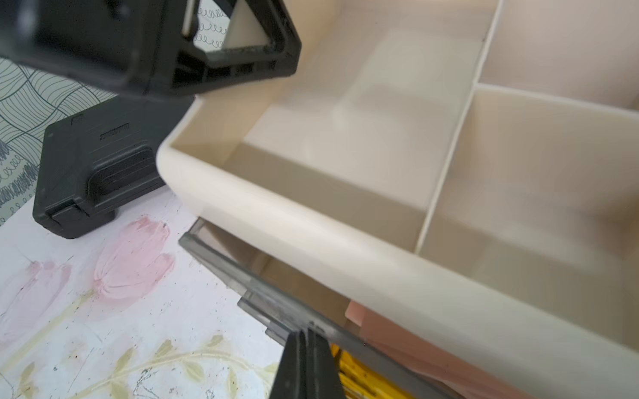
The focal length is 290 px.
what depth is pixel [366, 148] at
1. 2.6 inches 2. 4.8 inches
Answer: 2.
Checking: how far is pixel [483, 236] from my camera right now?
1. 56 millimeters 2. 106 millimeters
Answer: 2.
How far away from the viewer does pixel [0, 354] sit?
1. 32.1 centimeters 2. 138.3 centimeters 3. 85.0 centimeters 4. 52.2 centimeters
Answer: 1.
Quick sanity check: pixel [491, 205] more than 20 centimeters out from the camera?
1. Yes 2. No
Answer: 2.
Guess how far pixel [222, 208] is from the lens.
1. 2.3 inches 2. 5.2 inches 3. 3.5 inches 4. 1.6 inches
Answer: 3.
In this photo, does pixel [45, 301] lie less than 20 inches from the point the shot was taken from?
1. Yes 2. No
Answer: 1.
